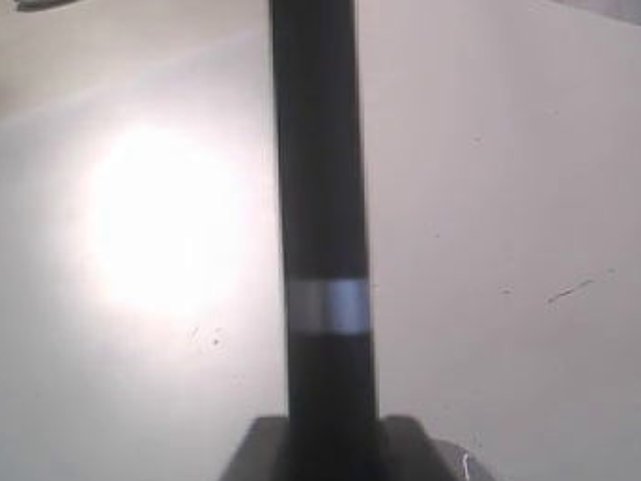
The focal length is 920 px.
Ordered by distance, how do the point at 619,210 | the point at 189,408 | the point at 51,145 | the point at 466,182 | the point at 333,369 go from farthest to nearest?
the point at 51,145 > the point at 466,182 > the point at 619,210 > the point at 189,408 > the point at 333,369

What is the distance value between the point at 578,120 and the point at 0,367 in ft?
1.41

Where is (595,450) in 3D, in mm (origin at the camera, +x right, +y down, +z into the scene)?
(117, 89, 394)

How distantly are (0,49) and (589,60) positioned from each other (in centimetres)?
95.7

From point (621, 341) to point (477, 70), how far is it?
39.9 centimetres

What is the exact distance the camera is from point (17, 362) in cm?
58.8

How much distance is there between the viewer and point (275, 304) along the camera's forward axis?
561mm

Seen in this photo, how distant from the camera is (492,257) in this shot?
541 mm

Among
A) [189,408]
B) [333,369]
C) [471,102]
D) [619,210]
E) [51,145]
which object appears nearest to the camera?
[333,369]

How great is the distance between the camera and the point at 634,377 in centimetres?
42.5

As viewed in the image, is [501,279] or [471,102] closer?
[501,279]

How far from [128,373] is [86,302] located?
0.346 ft

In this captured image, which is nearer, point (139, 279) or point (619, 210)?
point (619, 210)

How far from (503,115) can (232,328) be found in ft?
0.94

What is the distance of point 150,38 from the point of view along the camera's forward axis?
3.958 feet

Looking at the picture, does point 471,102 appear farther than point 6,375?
Yes

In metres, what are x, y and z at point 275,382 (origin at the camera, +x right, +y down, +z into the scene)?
(-0.024, 0.076, 0.494)

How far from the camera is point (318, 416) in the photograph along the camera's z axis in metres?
0.10

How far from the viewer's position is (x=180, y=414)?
19.48 inches

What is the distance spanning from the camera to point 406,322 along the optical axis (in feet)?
1.67

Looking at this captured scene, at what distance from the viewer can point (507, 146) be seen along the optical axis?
0.66m

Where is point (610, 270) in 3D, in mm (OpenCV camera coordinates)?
(156, 16, 499)

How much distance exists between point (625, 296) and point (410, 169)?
227 millimetres
